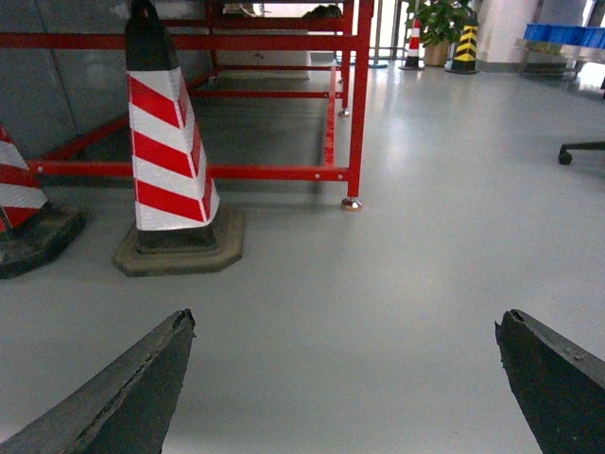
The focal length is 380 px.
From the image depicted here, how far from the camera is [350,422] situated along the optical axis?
695 millimetres

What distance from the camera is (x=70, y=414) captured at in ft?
0.22

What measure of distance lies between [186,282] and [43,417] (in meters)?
1.00

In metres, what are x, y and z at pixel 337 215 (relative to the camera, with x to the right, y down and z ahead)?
(0.098, -0.070, 1.349)

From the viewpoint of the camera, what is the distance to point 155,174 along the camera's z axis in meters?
1.00

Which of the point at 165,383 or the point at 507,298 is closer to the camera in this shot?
the point at 165,383

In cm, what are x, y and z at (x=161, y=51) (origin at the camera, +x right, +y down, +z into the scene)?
(-34.8, -43.2, 88.6)

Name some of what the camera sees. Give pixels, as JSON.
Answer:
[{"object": "plant", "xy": [440, 19]}, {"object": "yellow-black bollard", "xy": [465, 46]}]

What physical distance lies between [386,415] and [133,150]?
85.5cm

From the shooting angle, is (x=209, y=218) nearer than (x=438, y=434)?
No

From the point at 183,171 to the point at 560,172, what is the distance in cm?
165.2

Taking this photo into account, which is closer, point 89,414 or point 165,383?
point 89,414

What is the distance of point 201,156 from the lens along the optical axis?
3.579ft

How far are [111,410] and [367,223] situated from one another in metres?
1.26

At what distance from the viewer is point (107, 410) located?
0.07m

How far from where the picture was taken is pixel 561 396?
77 mm

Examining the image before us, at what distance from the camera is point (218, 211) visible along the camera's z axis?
121.6 cm

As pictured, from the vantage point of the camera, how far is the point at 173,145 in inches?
38.33
